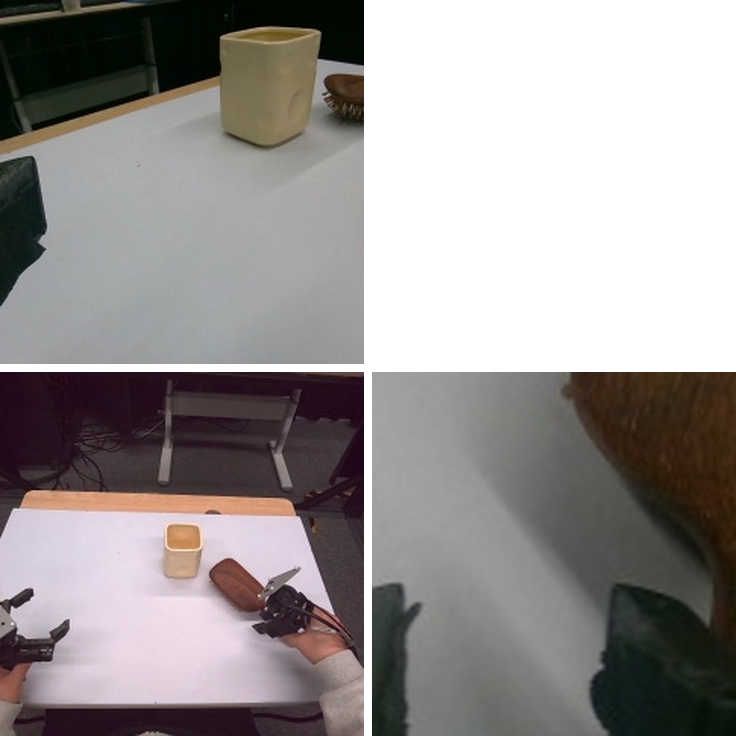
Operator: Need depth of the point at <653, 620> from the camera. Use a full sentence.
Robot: From the lens, the point at <653, 620> is about 3.7 in away.
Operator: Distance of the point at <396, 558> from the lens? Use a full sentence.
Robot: The z-distance from the camera to the point at <396, 558> is 5.5 in.
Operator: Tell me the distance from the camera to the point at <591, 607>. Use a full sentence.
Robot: The point at <591, 607> lies at roughly 5.6 in from the camera.
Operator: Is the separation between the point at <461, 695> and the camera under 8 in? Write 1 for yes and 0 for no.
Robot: 1
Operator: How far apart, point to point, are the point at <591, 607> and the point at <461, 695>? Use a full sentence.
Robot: distance from the point at <591, 607> to the point at <461, 695> is roughly 1.2 in
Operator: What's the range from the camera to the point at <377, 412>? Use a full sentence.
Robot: Measured from the camera, the point at <377, 412> is 5.6 in away.
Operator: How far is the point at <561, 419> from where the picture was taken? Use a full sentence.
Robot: From where the picture was taken, the point at <561, 419> is about 5.9 in away.
